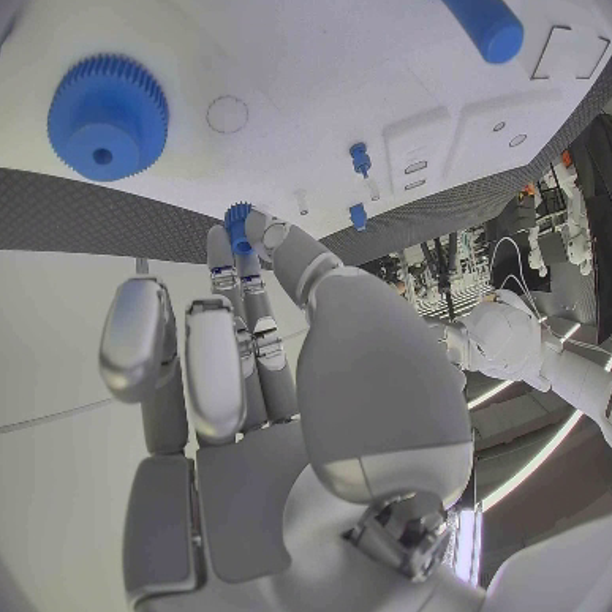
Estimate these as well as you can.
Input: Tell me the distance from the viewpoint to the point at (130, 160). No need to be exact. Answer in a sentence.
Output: The distance from the camera to the point at (130, 160) is 3 in.
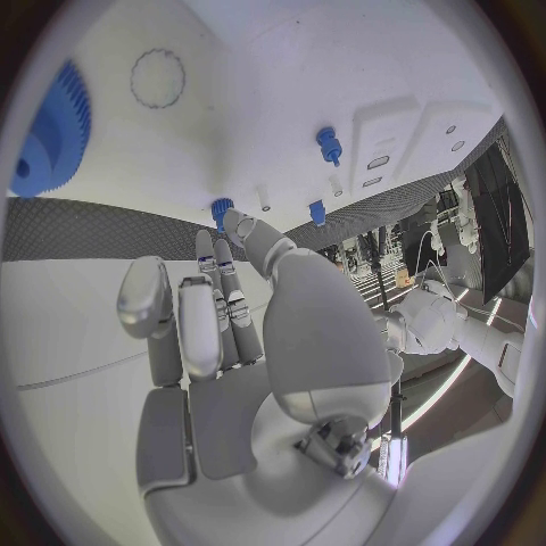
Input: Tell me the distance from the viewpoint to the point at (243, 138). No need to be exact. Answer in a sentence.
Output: The distance from the camera to the point at (243, 138) is 3 in.
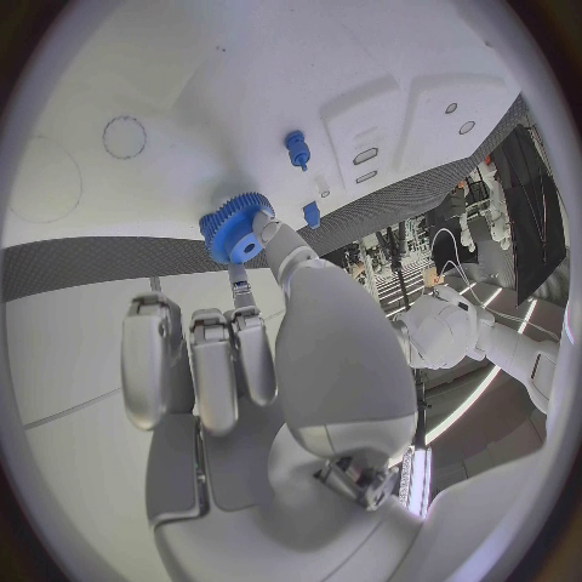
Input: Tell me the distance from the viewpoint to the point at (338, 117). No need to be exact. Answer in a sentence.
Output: The distance from the camera to the point at (338, 117) is 3 in.
